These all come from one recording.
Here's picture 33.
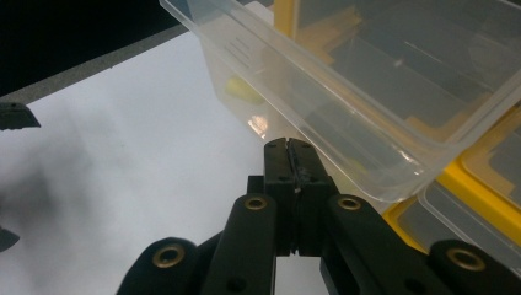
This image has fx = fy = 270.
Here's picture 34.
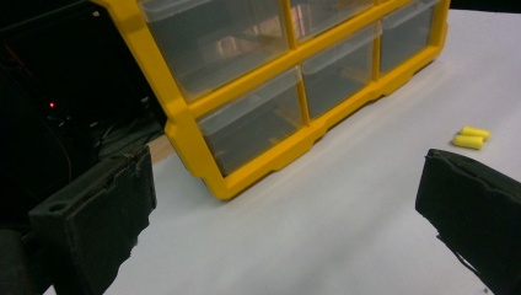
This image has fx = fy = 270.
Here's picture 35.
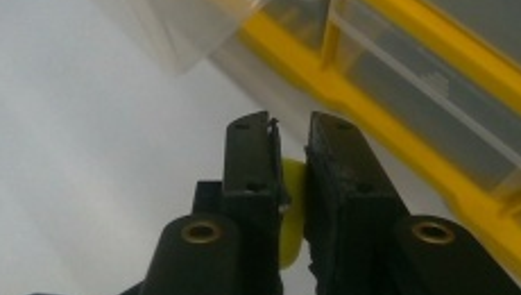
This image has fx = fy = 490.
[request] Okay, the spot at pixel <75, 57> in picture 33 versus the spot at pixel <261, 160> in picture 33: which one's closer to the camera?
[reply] Going with the spot at pixel <261, 160> in picture 33.
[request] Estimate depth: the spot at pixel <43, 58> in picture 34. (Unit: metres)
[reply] Somewhere near 1.294m.
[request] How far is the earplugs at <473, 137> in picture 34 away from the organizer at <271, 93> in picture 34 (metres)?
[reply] Roughly 0.209m.
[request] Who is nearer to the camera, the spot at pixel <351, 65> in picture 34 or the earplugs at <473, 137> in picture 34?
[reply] The earplugs at <473, 137> in picture 34 is nearer the lens.
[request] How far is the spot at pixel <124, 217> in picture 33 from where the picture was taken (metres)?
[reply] The depth is 0.256m.
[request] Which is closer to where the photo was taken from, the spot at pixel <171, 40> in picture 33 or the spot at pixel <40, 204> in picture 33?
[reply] The spot at pixel <40, 204> in picture 33.
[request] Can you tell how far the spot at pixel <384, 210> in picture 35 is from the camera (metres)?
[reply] 0.077m from the camera.
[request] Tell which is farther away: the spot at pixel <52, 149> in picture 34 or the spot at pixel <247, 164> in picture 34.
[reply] My answer is the spot at pixel <52, 149> in picture 34.
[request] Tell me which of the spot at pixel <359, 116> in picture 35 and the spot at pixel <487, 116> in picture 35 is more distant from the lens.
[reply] The spot at pixel <359, 116> in picture 35 sits farther back.
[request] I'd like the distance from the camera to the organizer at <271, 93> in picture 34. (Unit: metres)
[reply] Roughly 0.256m.
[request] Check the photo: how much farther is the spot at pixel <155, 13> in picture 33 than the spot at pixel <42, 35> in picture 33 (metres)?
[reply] I'd say 0.170m.
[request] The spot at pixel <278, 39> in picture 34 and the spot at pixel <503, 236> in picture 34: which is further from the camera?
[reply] The spot at pixel <278, 39> in picture 34 is further away.
